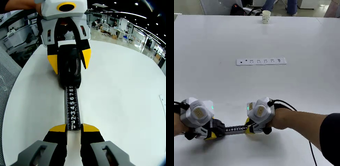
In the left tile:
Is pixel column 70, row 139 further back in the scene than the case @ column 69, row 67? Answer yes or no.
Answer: No.
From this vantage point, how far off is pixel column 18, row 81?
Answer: 172 millimetres.
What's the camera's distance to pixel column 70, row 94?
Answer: 144 millimetres.
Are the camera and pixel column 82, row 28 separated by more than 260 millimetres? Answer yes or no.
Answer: No.
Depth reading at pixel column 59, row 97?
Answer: 151 millimetres.
